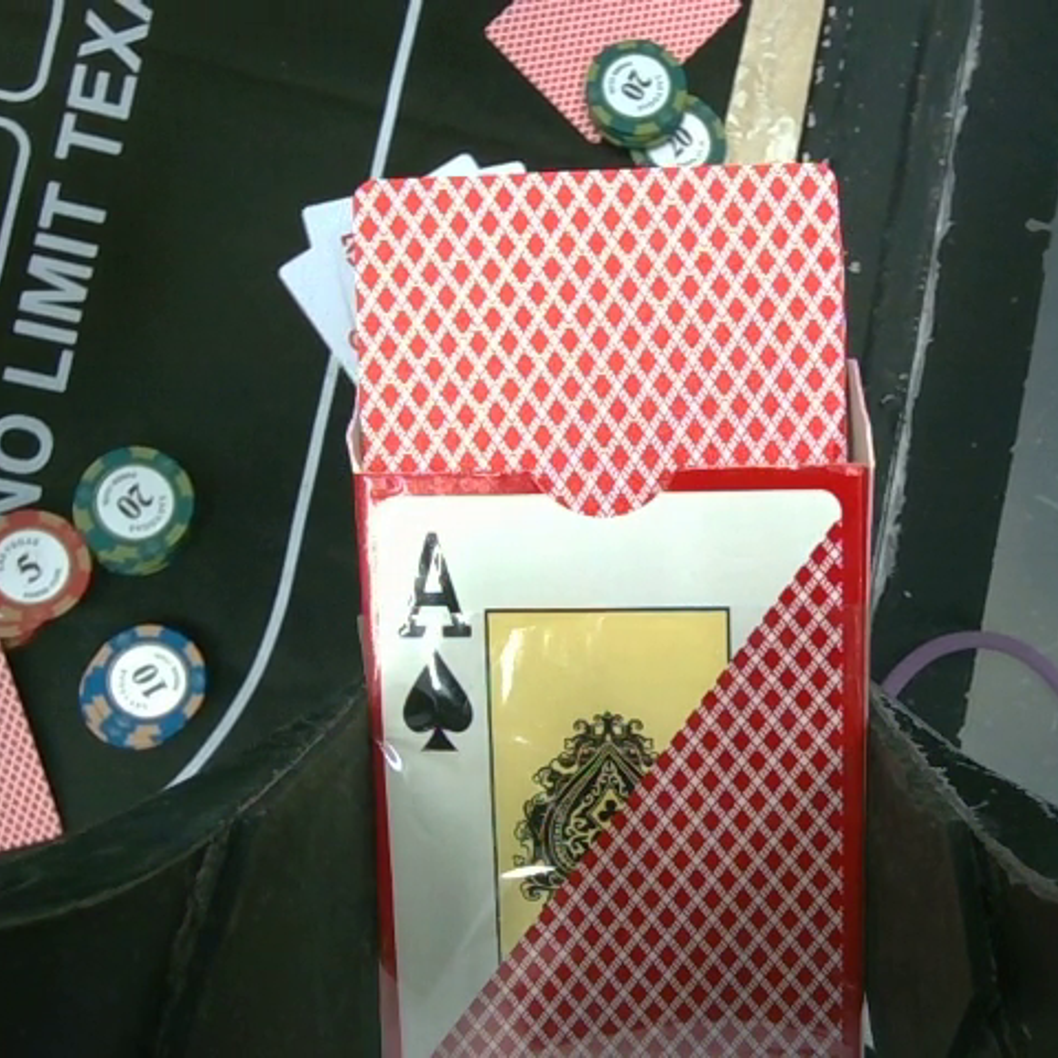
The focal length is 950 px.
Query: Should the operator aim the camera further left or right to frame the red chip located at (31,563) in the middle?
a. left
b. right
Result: a.
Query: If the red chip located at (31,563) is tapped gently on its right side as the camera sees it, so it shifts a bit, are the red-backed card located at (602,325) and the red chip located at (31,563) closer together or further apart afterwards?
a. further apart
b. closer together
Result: a.
